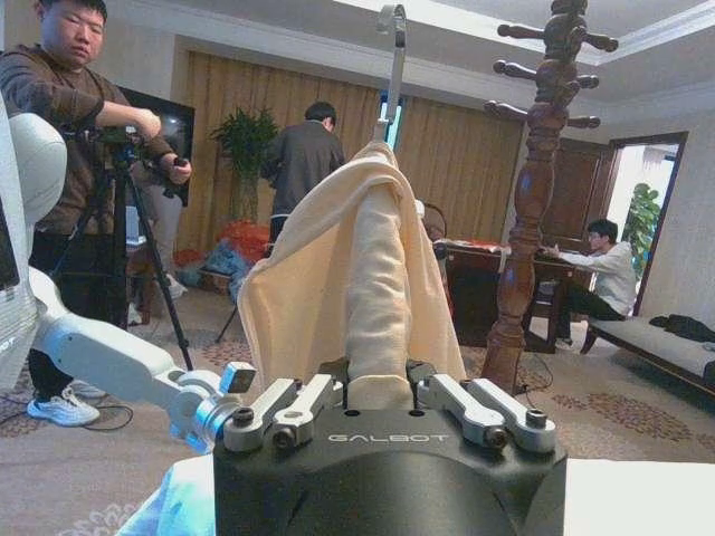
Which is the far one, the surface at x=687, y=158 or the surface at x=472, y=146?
The surface at x=472, y=146
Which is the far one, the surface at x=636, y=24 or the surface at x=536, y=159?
The surface at x=636, y=24
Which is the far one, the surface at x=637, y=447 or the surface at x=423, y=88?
The surface at x=423, y=88
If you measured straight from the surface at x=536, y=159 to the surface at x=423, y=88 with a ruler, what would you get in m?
3.92 m
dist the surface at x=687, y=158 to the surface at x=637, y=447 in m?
2.94 m
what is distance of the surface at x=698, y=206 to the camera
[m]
3.78 m
